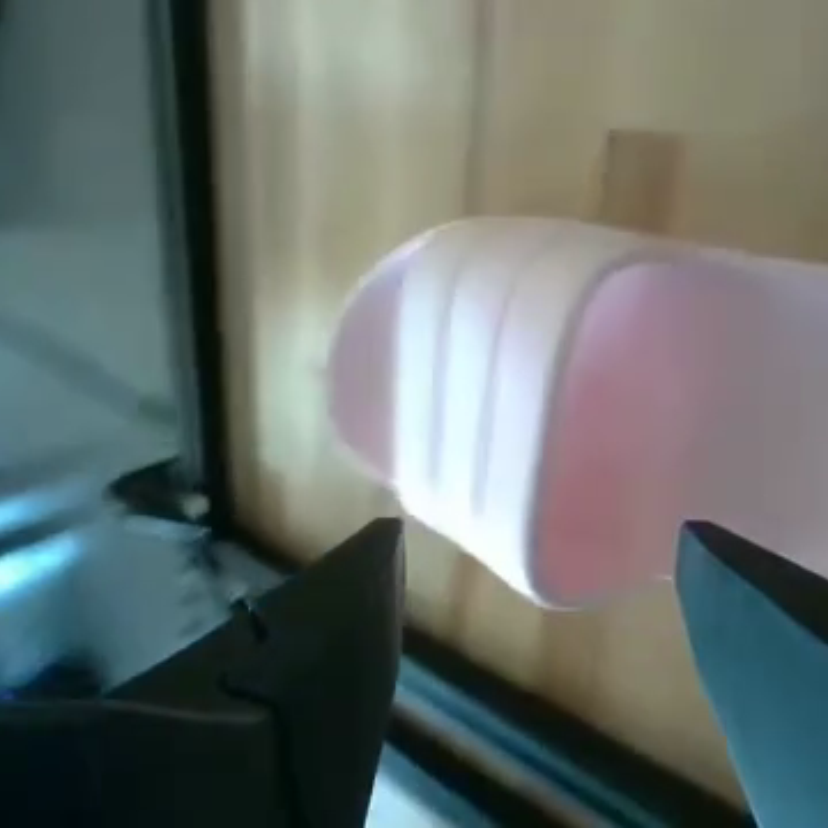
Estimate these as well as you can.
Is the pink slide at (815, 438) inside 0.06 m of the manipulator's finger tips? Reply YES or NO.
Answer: NO
